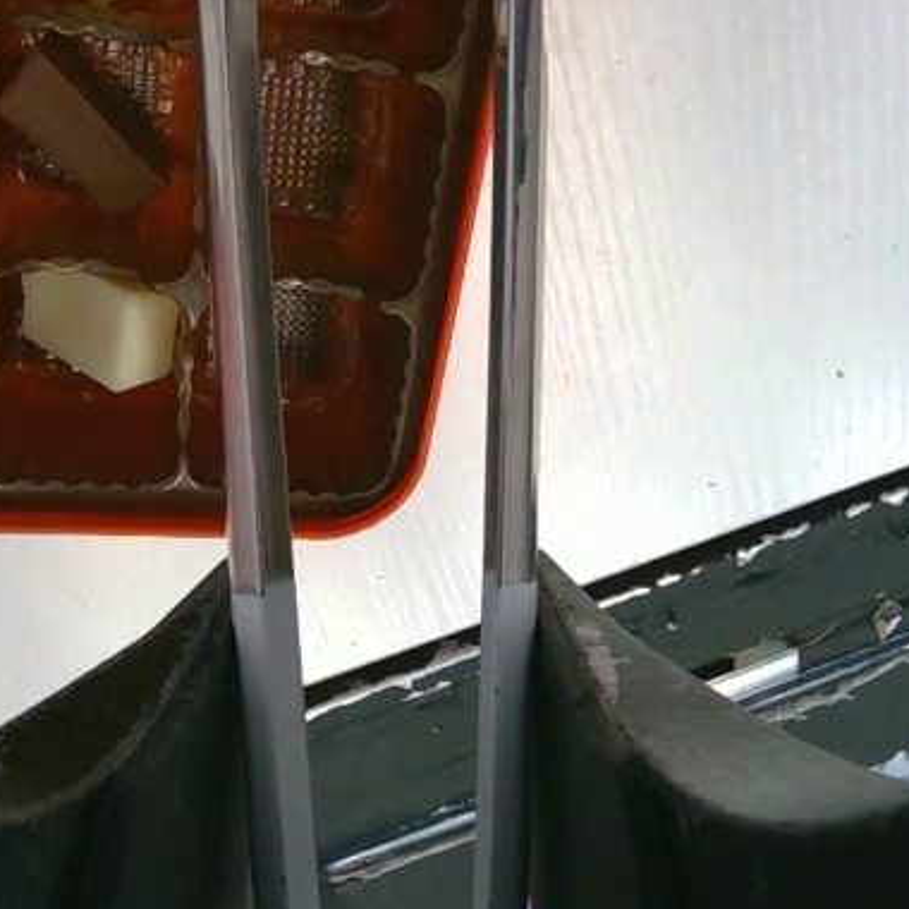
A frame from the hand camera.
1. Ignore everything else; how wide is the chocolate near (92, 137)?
1.6 centimeters
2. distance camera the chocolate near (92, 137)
19.9 centimeters
